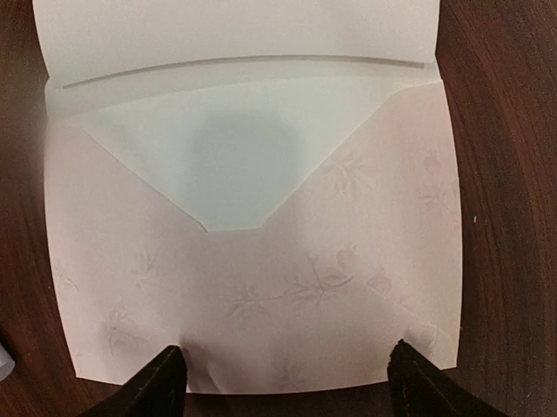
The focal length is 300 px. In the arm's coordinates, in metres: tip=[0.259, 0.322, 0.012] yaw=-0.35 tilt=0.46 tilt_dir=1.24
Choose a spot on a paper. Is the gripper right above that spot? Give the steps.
Paper: at (351, 271)
Where the gripper would land: (287, 363)
Error right in the picture ~ 0.022 m
Error up in the picture ~ 0.034 m
Picture right, in the arm's axes = (cos(yaw), sin(yaw)) = (cos(-0.35), sin(-0.35)) = (0.939, -0.343)
Picture up, in the arm's axes = (-sin(yaw), cos(yaw)) = (0.343, 0.939)
Move = error right * picture right + error up * picture up = 0.022 * (0.939, -0.343) + 0.034 * (0.343, 0.939) = (0.032, 0.024) m
Goal = tip + move = (0.259, 0.322) + (0.032, 0.024) = (0.291, 0.346) m
Length of the move = sqrt(0.032**2 + 0.024**2) = 0.040 m
Lined up (within 0.02 m)? 0.040 >= 0.02, so no
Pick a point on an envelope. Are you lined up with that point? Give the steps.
Envelope: at (254, 212)
Where the gripper would land: (287, 363)
Error right in the picture ~ -0.009 m
Error up in the picture ~ 0.053 m
Picture right, in the arm's axes = (cos(yaw), sin(yaw)) = (cos(-0.35), sin(-0.35)) = (0.939, -0.343)
Picture up, in the arm's axes = (-sin(yaw), cos(yaw)) = (0.343, 0.939)
Move = error right * picture right + error up * picture up = -0.009 * (0.939, -0.343) + 0.053 * (0.343, 0.939) = (0.010, 0.053) m
Goal = tip + move = (0.259, 0.322) + (0.010, 0.053) = (0.269, 0.375) m
Length of the move = sqrt(0.010**2 + 0.053**2) = 0.054 m
Lined up (within 0.02 m)? 0.054 >= 0.02, so no
